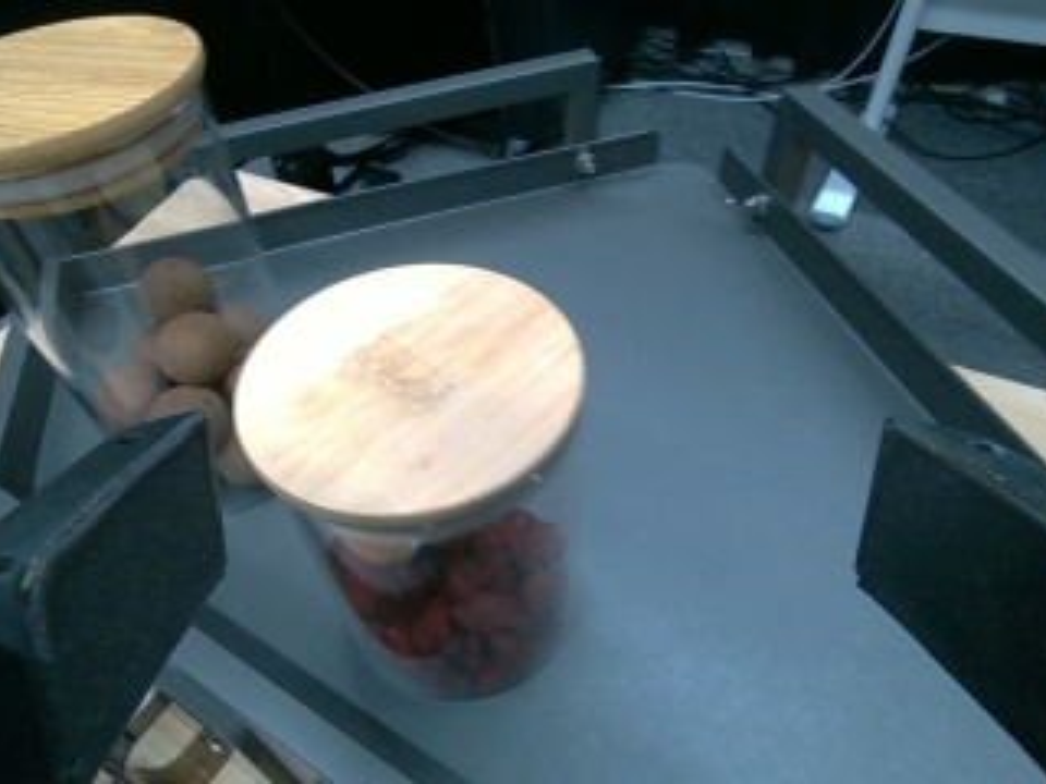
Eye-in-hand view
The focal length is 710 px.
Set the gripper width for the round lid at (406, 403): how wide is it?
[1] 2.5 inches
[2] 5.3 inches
1
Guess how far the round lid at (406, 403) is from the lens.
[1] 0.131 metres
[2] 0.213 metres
1
